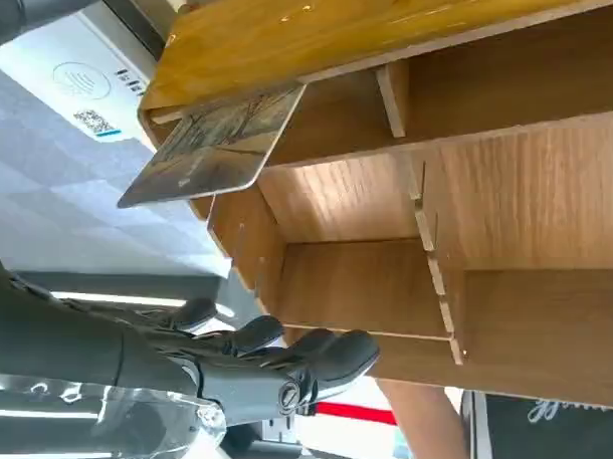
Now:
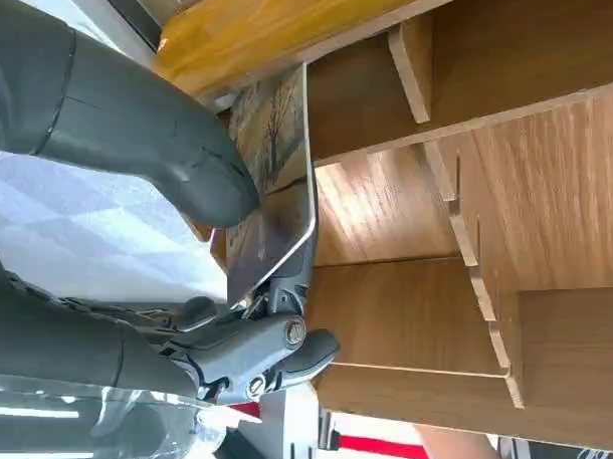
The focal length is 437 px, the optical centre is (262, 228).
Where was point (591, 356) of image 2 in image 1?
[519, 324]
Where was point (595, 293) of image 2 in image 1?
[527, 274]
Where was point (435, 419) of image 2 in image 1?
[395, 374]
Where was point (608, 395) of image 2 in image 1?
[528, 354]
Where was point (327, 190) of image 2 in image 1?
[312, 181]
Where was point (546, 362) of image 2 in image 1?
[484, 329]
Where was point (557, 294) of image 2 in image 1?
[497, 274]
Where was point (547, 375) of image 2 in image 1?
[484, 339]
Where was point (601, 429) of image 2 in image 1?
[520, 381]
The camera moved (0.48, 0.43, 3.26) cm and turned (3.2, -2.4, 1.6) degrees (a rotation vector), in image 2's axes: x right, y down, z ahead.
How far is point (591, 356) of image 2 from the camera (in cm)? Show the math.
Same point in image 1: (519, 324)
Lens distortion: small
Without the rotation = (519, 324) rotated by (-3.2, 2.4, -1.6) degrees = (551, 345)
Shift in x = 551 - 591 = -40 px
Pixels from centre = 551 - 262 = 289 px
Depth = (focal length * move right - pixels from centre * move ahead) / shift = (437 * 0.48 - 289 * 3.26) / (-40) = (209.76 - 942.14) / (-40) = -732.38 / (-40) = 18.3 cm
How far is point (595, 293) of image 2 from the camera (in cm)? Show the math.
Same point in image 1: (527, 274)
Lens distortion: small
Without the rotation = (527, 274) rotated by (-3.2, 2.4, -1.6) degrees = (556, 292)
Shift in x = 556 - 595 = -39 px
Pixels from centre = 556 - 262 = 294 px
Depth = (focal length * move right - pixels from centre * move ahead) / shift = (437 * 0.48 - 294 * 3.26) / (-39) = (209.76 - 958.44) / (-39) = -748.68 / (-39) = 19.2 cm
